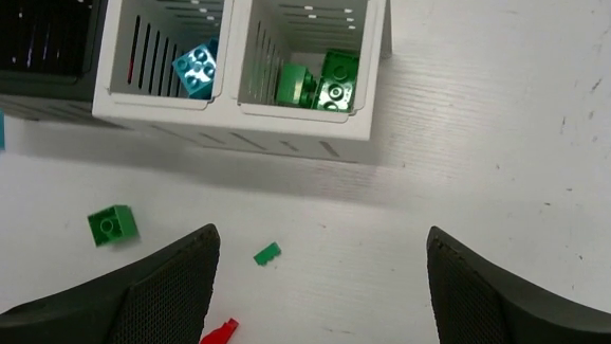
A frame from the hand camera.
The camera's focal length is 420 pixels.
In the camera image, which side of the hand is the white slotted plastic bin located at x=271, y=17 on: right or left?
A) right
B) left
B) left

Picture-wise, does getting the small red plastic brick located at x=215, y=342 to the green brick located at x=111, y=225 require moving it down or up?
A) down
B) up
B) up

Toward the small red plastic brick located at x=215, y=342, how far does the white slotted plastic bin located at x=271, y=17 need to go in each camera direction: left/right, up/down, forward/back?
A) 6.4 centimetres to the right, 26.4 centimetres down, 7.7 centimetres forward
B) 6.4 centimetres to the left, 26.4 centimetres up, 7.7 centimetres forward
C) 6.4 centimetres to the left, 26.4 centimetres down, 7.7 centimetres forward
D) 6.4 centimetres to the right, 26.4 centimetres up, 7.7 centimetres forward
C) 6.4 centimetres to the left, 26.4 centimetres down, 7.7 centimetres forward

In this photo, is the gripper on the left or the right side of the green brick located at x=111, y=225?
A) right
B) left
A) right

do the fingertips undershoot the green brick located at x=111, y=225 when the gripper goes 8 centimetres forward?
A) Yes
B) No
A) Yes

